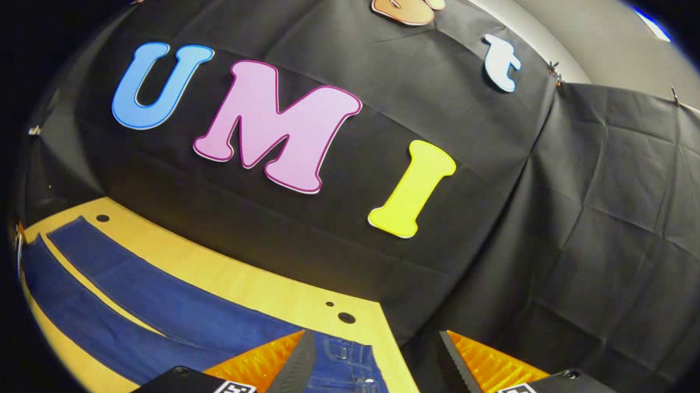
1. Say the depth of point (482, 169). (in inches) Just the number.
29.2
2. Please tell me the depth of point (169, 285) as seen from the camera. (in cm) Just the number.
42.6
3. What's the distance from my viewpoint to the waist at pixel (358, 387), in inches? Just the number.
13.3
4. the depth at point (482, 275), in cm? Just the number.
78.0
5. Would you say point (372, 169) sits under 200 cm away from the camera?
Yes.
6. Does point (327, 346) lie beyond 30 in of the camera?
No.
